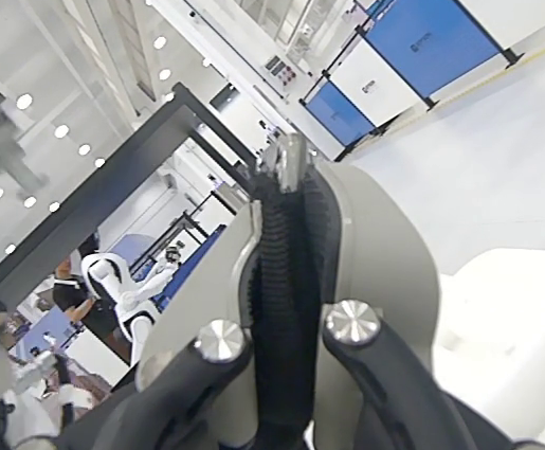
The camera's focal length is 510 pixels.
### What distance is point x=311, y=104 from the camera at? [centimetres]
544.0cm

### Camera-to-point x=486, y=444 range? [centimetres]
7.5cm

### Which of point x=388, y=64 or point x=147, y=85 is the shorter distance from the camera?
Point x=388, y=64

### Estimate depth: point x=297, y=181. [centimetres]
11.7cm

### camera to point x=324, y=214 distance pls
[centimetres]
11.2cm

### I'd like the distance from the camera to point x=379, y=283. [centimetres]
10.2cm

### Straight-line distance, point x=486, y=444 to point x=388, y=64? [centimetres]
464.8cm

